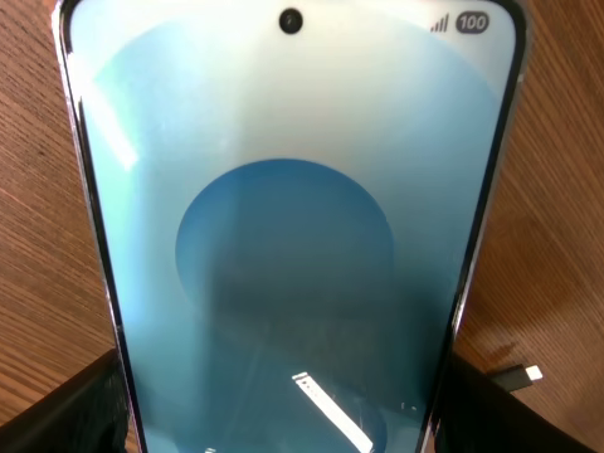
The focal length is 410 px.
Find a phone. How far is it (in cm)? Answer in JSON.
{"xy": [290, 123], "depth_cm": 6.6}
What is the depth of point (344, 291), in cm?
7.8
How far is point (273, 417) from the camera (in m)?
0.093
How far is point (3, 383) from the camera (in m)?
0.192
